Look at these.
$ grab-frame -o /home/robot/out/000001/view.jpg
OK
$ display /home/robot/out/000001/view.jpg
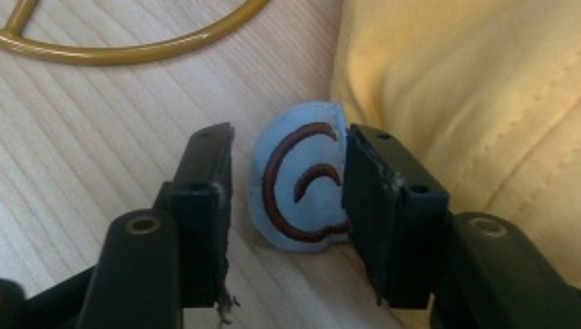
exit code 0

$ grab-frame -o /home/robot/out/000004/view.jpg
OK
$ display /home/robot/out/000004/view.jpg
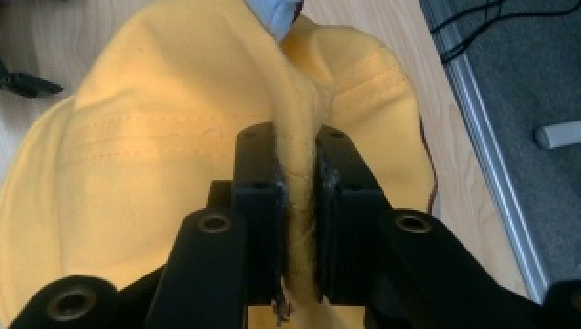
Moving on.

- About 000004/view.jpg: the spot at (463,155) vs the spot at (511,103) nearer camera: the spot at (463,155)
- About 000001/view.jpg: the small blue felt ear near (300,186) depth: 4.8 inches
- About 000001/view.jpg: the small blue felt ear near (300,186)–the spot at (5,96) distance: 3.7 inches
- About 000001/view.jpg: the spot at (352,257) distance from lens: 5.5 inches
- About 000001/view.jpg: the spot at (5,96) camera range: 4.6 inches
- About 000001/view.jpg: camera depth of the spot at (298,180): 4.8 inches
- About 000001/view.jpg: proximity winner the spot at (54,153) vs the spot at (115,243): the spot at (115,243)
